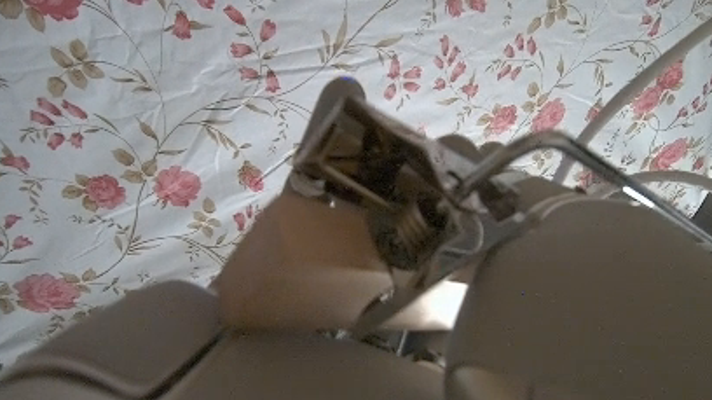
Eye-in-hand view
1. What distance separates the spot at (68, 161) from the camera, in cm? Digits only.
51.3
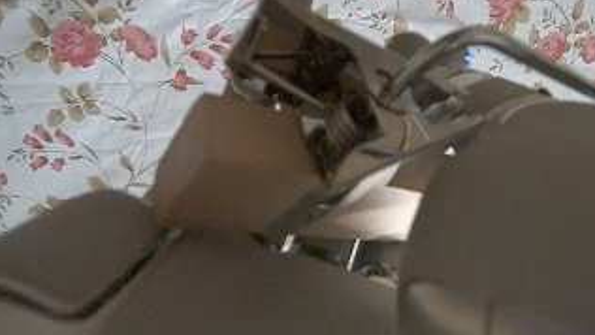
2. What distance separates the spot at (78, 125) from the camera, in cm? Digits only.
52.4
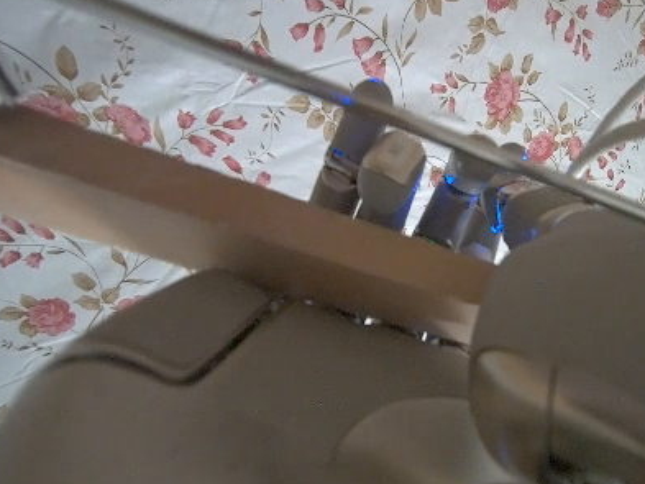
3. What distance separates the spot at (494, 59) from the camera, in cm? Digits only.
44.3
